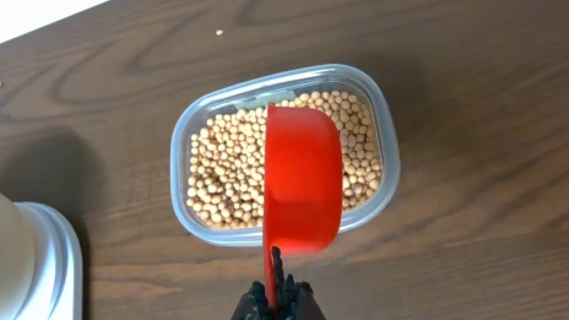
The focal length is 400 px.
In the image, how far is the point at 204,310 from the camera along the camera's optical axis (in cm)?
32.7

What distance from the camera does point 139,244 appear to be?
36.3 cm

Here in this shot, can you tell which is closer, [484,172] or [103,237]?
[484,172]

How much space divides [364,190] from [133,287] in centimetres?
22.9

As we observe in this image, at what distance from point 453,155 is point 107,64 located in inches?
14.58

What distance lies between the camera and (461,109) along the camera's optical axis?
326 mm

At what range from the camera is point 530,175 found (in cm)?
29.6

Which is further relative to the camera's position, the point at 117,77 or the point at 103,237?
the point at 117,77

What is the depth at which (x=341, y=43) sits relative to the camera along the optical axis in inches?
14.72

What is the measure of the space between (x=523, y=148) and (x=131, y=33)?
0.403 m

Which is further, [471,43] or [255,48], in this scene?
[255,48]

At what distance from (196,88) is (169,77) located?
0.122 ft

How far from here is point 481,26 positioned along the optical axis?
0.344 m

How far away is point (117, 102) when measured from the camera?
1.391ft

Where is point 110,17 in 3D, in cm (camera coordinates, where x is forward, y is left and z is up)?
(46.7, 20.5, 16.8)

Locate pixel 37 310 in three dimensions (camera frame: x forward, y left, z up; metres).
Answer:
(0.329, 0.216, -0.132)

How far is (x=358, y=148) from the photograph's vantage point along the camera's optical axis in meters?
0.280
